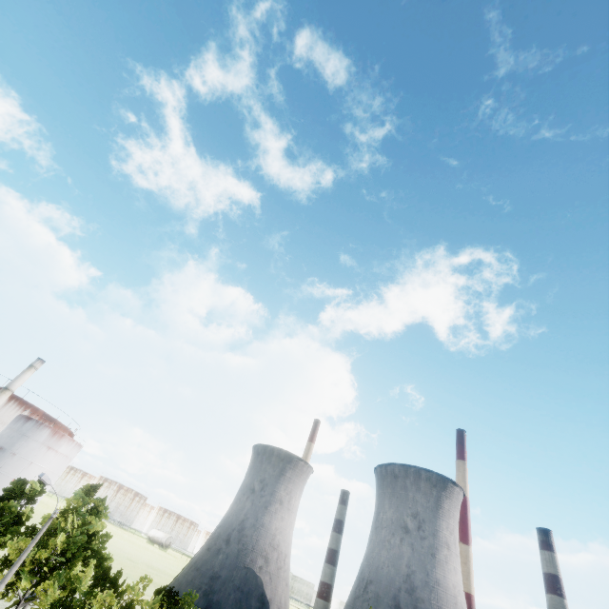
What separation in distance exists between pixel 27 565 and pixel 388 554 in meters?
76.2

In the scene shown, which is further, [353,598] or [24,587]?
[353,598]

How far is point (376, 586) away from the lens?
67.6 metres

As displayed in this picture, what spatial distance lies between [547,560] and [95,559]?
88.1 metres

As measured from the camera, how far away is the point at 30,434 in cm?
5450

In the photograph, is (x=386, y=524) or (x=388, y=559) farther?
(x=386, y=524)

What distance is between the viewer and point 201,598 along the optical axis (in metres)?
77.4

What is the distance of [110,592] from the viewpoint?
18422 millimetres

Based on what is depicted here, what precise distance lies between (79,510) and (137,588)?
797 cm

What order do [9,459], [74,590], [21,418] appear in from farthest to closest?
[21,418], [9,459], [74,590]

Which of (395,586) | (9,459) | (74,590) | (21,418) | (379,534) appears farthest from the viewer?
(379,534)

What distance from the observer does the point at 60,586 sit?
21922 millimetres

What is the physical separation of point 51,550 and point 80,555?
112 inches

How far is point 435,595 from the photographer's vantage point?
64375mm

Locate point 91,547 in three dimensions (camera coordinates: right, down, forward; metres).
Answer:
(-19.16, 21.91, 27.44)

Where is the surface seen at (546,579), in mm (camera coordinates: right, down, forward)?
(51397, 58465, 64625)

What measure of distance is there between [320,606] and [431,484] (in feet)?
142

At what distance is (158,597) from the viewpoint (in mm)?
17984

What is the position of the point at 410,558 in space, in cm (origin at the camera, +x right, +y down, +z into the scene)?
(2419, 5783, 6944)

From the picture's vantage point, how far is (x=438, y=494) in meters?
78.5

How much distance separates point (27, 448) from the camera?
53.3 metres

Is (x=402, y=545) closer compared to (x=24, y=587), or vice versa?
(x=24, y=587)

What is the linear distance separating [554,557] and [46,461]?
4139 inches
